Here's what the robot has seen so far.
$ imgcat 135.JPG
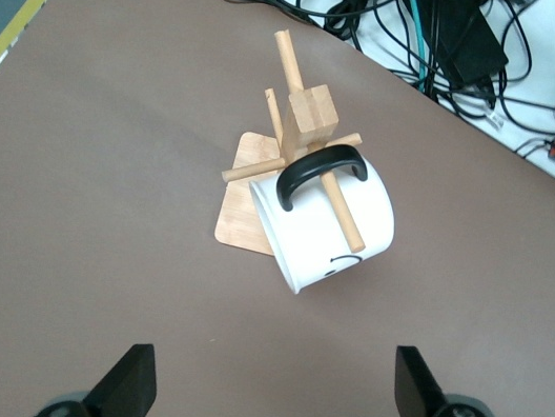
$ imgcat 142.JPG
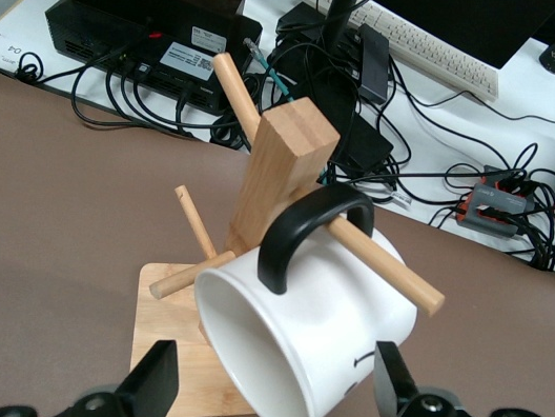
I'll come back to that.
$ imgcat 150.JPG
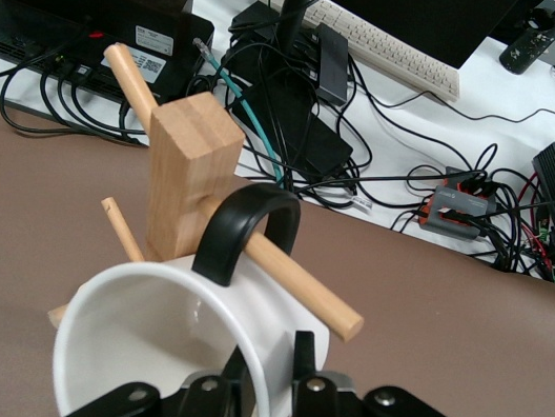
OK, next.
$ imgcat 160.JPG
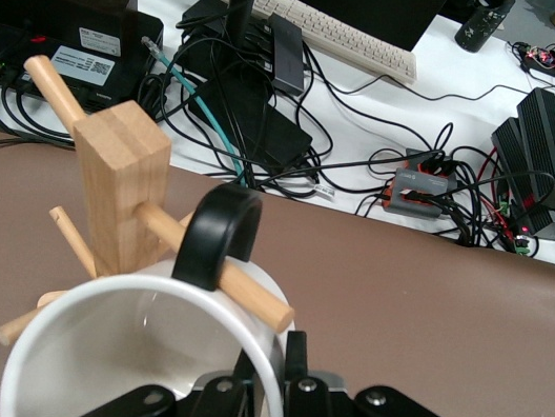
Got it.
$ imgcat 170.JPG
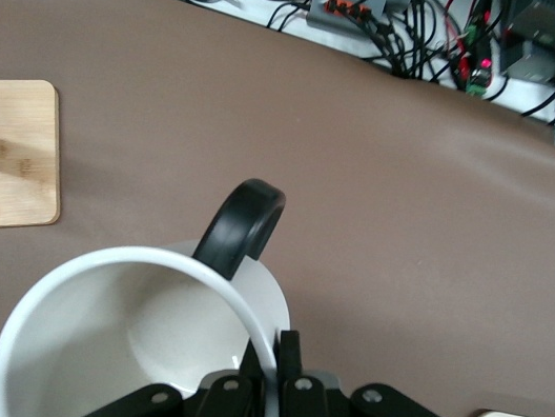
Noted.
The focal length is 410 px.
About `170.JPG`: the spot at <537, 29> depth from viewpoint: 50.4 cm
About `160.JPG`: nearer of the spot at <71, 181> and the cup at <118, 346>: the cup at <118, 346>
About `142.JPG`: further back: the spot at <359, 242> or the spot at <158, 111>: the spot at <158, 111>
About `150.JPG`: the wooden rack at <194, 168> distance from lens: 14.2 cm
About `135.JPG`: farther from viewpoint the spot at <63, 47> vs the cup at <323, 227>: the spot at <63, 47>
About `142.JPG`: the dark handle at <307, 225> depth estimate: 16.6 cm
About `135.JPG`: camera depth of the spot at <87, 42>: 60.5 cm
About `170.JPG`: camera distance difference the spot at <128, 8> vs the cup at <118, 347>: 31.2 cm
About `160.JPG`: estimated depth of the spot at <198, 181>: 55.5 cm
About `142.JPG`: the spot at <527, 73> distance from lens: 92.2 cm
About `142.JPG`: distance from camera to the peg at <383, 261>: 16.1 cm
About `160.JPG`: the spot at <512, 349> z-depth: 55.3 cm
